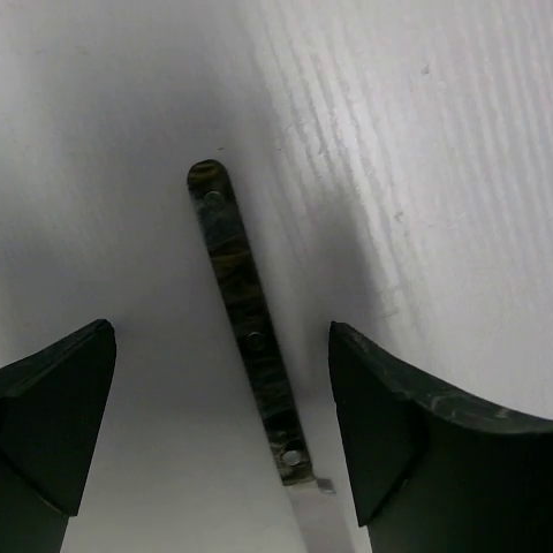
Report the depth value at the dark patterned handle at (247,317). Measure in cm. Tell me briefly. The dark patterned handle at (247,317) appears at a camera distance of 14.5 cm.
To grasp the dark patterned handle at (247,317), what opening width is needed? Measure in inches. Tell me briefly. For the dark patterned handle at (247,317), the width is 0.5 in.
